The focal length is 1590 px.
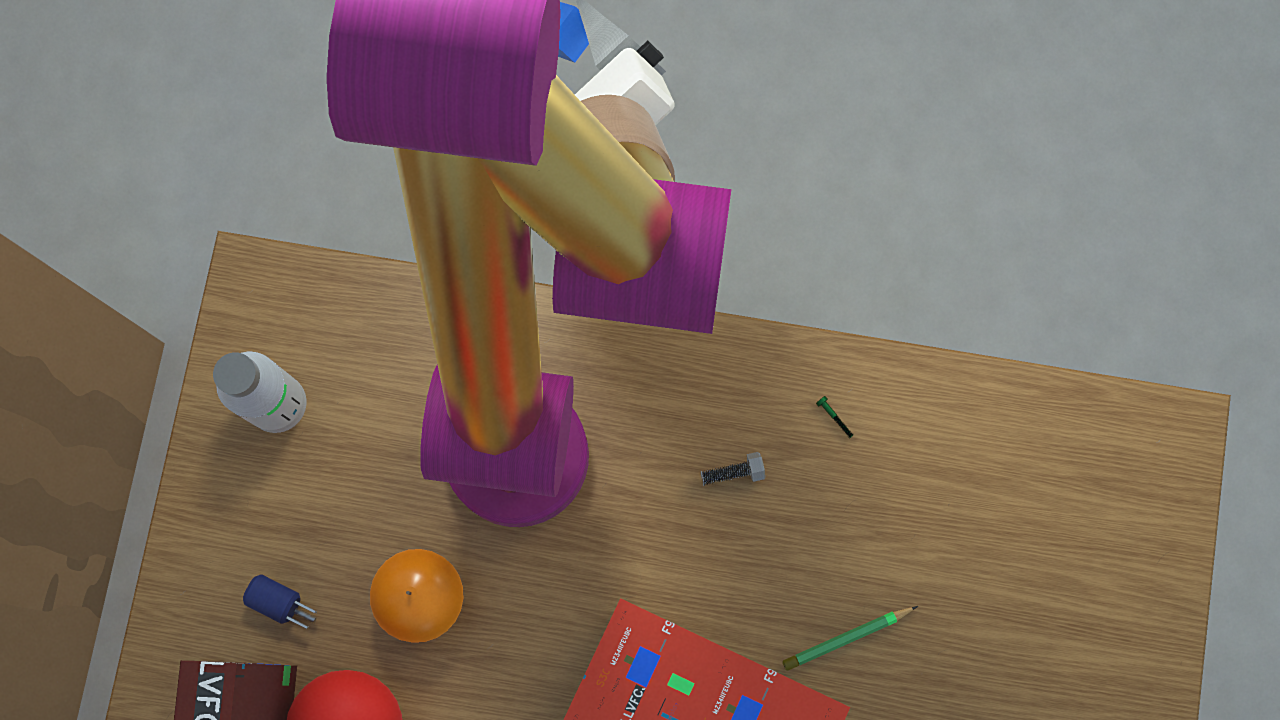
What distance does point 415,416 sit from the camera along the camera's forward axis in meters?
1.239

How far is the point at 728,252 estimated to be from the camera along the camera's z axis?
6.483 feet

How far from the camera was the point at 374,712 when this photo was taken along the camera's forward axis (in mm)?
1129

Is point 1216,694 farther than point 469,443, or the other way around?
point 1216,694

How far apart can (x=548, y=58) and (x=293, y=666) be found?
2.060 feet

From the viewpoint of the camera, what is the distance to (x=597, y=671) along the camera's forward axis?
1.165 metres

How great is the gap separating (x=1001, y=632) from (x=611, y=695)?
298 millimetres

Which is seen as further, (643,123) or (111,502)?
(111,502)

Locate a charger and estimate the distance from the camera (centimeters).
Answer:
[275,601], 118.6 centimeters

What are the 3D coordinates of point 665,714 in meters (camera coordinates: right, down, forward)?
(0.019, 0.258, 1.158)

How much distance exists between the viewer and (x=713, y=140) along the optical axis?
78.93 inches

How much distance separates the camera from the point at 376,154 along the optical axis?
6.589ft

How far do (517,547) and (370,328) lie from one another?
209mm

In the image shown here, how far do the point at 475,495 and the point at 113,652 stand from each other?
0.897 m

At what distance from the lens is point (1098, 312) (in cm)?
195.3

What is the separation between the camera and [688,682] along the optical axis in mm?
1162

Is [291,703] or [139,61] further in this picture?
[139,61]

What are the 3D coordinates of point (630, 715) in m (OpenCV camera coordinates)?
(-0.007, 0.258, 1.158)
